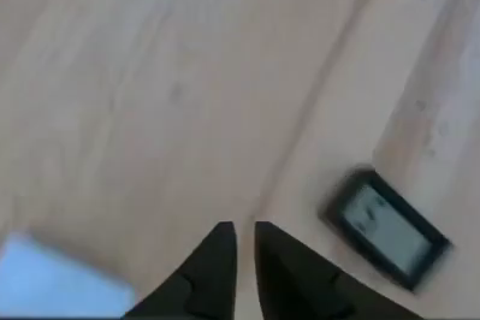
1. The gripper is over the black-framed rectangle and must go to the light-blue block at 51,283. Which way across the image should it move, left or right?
Left.
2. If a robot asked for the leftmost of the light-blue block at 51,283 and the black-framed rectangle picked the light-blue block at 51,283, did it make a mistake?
No.
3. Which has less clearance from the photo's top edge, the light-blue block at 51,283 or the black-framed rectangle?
The black-framed rectangle.
